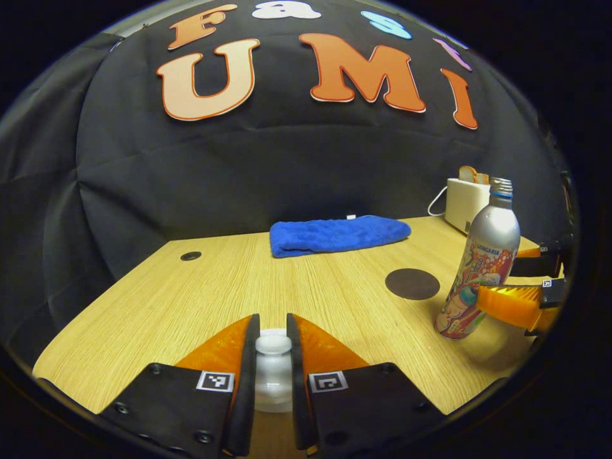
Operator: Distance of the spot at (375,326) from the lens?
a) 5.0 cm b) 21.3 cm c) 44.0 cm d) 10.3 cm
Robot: b)
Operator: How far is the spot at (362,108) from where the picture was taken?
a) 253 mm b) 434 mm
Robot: b)
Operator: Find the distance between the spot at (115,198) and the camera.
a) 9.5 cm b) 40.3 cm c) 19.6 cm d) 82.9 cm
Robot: b)
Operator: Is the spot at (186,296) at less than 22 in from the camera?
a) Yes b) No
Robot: a)
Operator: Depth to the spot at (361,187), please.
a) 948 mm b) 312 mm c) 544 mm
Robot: c)
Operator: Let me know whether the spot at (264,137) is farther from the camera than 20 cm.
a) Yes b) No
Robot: a)
